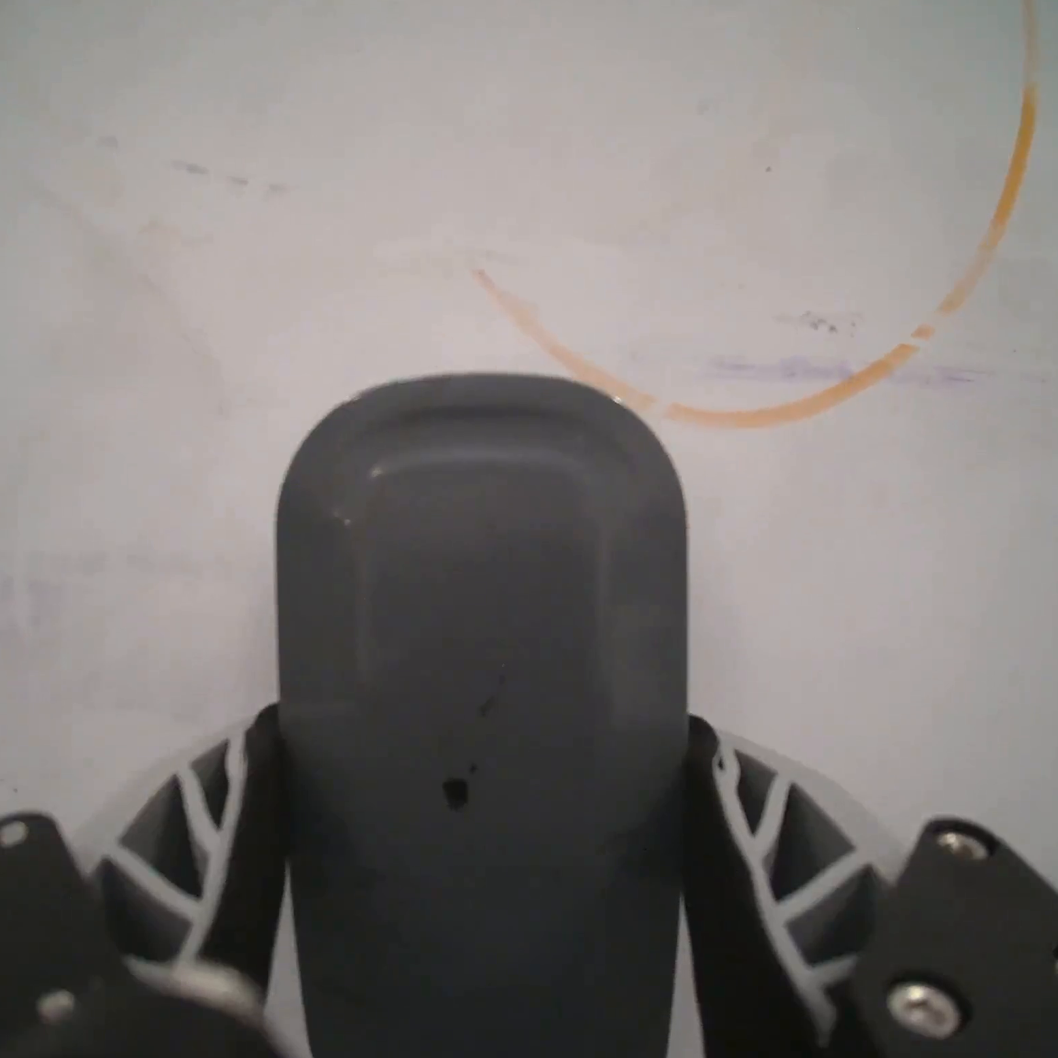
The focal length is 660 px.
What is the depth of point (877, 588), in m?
0.117
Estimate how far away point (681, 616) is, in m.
0.093
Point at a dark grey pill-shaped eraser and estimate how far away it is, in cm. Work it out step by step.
Pixel: (481, 533)
Endpoints: (287, 760), (682, 758)
Apparent span = √((682 - 287)² + (760 - 758)²) = 395 px
True span ≈ 5.7 cm
Depth = focal length × true span / apparent span = 660 × 5.7 / 395 = 9.5 cm
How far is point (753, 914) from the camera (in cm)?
6.7
